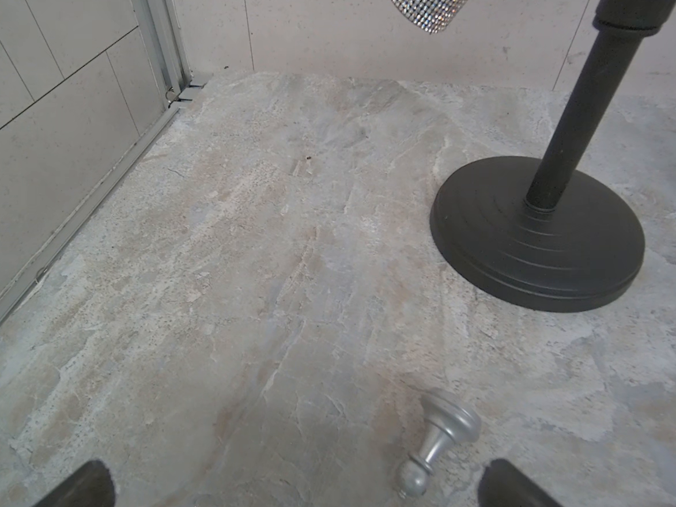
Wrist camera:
- How far the fingers are from the silver knob at (438, 445)? Round it.
- The fingertips are 3 in from the silver knob at (438, 445).
